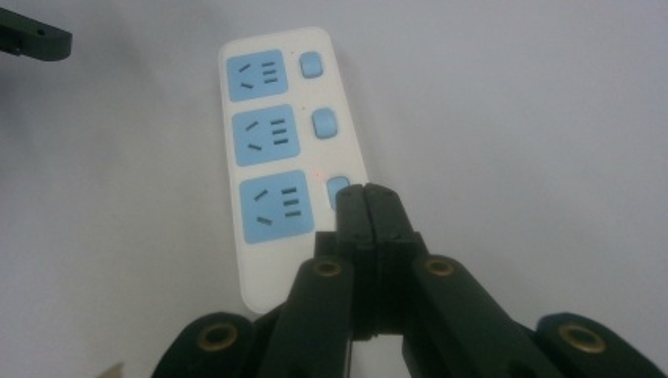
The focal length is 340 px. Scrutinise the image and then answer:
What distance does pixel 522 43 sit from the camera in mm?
244

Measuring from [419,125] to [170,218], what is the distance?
163 millimetres

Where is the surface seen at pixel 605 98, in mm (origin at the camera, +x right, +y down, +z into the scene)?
(181, -60, 226)

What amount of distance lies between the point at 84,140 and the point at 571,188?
0.306 m

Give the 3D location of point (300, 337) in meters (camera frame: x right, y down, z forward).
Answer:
(-0.005, 0.024, 0.054)

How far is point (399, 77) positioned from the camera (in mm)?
235

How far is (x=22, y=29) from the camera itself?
0.526 ft

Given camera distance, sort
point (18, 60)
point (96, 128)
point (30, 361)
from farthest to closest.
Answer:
point (18, 60) → point (96, 128) → point (30, 361)

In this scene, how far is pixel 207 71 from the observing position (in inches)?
9.47

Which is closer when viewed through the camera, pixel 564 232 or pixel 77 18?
pixel 564 232

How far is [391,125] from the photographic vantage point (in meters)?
0.221

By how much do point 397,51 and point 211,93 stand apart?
0.133 metres

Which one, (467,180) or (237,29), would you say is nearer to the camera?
(467,180)

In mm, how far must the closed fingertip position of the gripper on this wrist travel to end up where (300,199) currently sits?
66

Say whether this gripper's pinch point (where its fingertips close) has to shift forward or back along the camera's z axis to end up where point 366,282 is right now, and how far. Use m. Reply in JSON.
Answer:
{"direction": "back", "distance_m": 0.031}

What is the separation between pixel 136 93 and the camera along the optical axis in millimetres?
234

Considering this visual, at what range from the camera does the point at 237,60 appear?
207mm

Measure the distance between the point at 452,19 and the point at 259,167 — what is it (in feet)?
0.613

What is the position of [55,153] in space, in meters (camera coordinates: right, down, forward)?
(-0.178, -0.023, 0.218)

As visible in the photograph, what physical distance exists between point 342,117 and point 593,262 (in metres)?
0.160

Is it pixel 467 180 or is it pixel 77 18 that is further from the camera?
pixel 77 18

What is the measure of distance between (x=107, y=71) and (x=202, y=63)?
6.7 cm

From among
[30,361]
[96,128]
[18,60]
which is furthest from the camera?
[18,60]

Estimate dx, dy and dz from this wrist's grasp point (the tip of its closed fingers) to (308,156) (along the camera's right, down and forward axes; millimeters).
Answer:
(-22, -23, 69)

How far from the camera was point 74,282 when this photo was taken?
0.187m

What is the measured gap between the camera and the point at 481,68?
23.7 centimetres

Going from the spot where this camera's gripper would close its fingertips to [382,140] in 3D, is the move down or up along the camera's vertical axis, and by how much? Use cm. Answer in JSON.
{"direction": "up", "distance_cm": 3.7}
